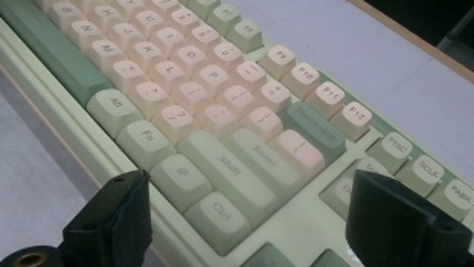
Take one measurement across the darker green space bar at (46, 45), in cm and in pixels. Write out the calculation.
Actual span ≈ 1.7 cm
Endpoints: (37, 54), (62, 32)
Span in pixels = √((62 - 37)² + (54 - 32)²) = 33 px
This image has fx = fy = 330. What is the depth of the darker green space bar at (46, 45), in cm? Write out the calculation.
Distance from the camera = focal length · actual span / span in pixels = 330 · 1.7 / 33 = 17.0 cm
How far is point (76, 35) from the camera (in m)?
0.171
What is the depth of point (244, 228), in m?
0.131
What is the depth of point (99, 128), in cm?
14.9
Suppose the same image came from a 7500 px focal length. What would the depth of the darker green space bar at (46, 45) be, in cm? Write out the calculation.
Distance from the camera = focal length · actual span / span in pixels = 7500 · 1.7 / 33 = 386.4 cm
